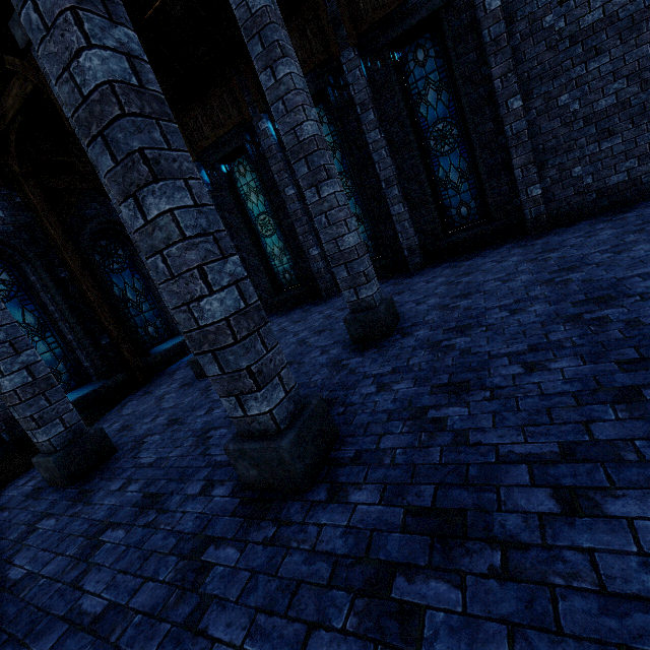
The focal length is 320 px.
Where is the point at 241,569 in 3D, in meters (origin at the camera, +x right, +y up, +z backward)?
(-0.56, -1.65, -2.19)

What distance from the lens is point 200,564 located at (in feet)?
7.77

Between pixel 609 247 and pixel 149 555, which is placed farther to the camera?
pixel 609 247

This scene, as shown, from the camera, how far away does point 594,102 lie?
6.73 meters

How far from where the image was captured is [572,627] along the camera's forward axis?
1318mm

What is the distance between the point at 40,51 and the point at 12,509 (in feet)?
18.6

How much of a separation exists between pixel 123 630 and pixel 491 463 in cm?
265

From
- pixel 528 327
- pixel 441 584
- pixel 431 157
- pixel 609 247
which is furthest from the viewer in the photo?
pixel 431 157

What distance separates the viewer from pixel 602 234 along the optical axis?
5906 millimetres

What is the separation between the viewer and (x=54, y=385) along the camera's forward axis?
466 cm

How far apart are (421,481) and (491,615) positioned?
2.82 feet

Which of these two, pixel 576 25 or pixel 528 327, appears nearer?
pixel 528 327

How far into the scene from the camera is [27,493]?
16.3 feet

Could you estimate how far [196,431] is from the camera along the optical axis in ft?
15.4

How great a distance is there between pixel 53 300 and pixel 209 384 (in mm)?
4864

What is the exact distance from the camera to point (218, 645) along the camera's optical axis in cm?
179

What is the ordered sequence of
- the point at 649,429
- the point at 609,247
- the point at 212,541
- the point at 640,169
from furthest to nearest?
the point at 640,169 > the point at 609,247 > the point at 212,541 > the point at 649,429

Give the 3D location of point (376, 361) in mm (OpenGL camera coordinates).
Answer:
(716, -503, -4535)

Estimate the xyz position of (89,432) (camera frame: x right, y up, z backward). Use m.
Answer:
(-3.51, -1.60, -4.85)

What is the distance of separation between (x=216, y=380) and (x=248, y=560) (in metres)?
1.28

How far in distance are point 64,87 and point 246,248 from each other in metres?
9.71

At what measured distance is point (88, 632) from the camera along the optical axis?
2191 mm

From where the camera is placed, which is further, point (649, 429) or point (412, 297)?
point (412, 297)
